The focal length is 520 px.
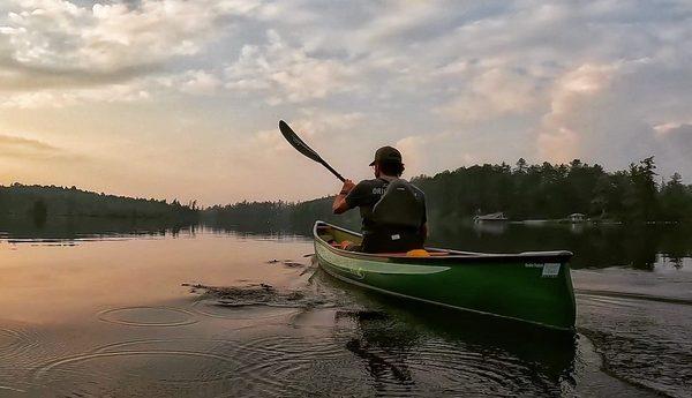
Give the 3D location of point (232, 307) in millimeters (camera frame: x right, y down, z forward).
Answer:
(-1787, 1705, 8172)

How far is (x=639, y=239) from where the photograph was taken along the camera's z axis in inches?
1431

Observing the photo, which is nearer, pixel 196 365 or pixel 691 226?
pixel 196 365

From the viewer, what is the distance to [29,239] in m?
26.1

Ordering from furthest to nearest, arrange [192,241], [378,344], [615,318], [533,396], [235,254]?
[192,241] → [235,254] → [615,318] → [378,344] → [533,396]

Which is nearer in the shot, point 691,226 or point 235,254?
point 235,254

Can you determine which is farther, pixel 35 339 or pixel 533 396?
pixel 35 339

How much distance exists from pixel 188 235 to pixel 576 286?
30104 mm

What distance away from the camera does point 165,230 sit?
4856cm

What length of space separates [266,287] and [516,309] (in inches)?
203

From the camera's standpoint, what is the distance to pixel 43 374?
4648 millimetres

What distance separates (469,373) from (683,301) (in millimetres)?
5890

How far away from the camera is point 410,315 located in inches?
305

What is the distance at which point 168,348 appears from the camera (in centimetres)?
561

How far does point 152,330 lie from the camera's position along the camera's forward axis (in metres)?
6.48

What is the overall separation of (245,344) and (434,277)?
3289 mm

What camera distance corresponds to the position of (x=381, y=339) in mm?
6160

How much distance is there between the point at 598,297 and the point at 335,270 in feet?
18.1

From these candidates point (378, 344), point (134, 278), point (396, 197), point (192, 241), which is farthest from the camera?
point (192, 241)

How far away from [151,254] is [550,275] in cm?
1554

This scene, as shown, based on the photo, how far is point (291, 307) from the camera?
8.19m

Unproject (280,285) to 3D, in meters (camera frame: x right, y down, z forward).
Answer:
(-1.36, 1.81, 10.87)

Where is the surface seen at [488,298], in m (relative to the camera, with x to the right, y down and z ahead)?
(1.97, 1.37, 7.18)
